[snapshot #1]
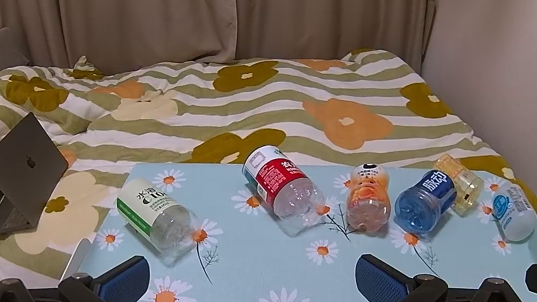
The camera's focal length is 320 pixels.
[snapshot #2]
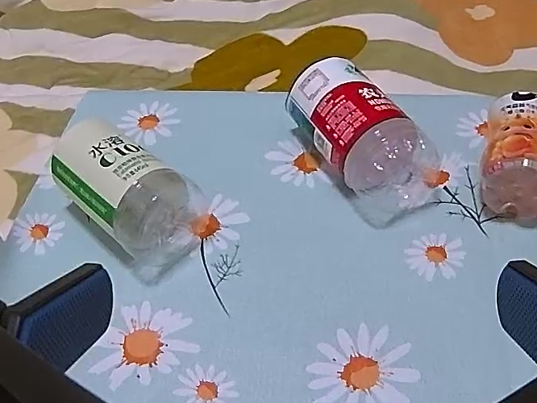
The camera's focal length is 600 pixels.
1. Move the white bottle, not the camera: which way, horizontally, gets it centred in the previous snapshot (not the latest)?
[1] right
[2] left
[1]
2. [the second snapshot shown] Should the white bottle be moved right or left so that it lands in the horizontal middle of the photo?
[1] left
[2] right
[2]
